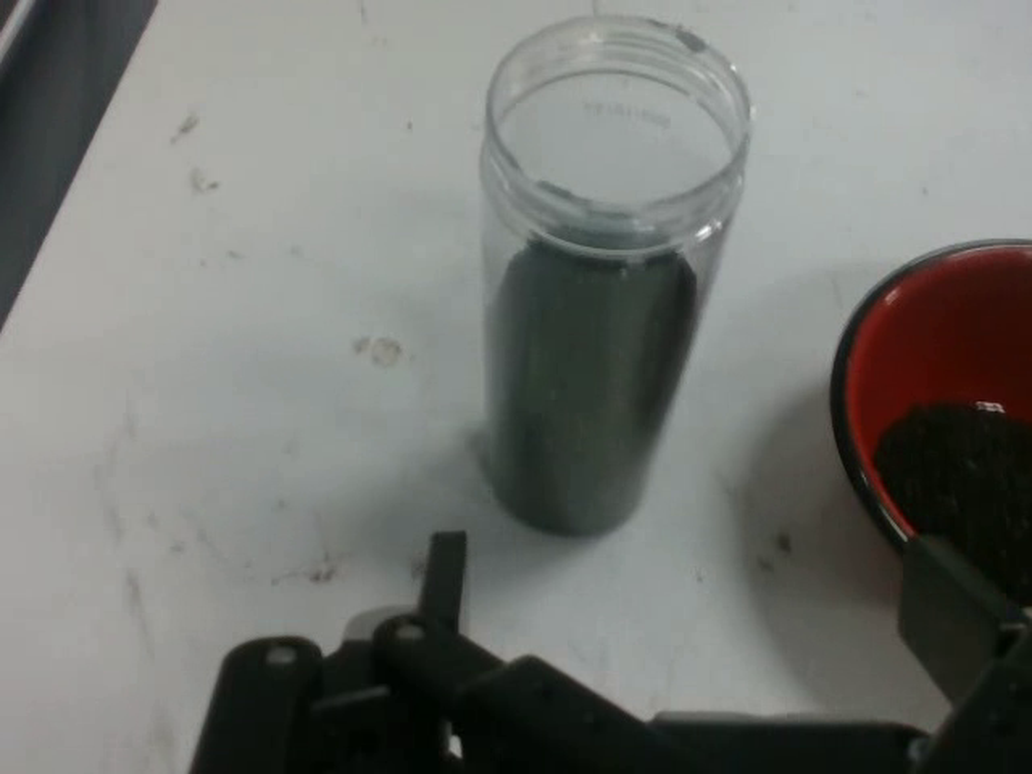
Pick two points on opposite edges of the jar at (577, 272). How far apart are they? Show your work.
Actual span ≈ 5.9 cm
Opposite edges: (482, 262), (710, 288)
Span in the image = √((710 − 482)² + (288 − 262)²) = 229 px
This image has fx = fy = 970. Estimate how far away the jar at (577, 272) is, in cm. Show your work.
Depth = focal length × actual span ÷ span in the image = 970 × 5.9 ÷ 229 = 25.0 cm
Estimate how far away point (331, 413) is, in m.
0.384
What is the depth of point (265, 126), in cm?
46.2
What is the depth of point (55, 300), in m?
0.410
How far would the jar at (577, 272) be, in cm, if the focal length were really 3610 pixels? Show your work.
Depth = focal length × actual span ÷ span in the image = 3610 × 5.9 ÷ 229 = 93.0 cm
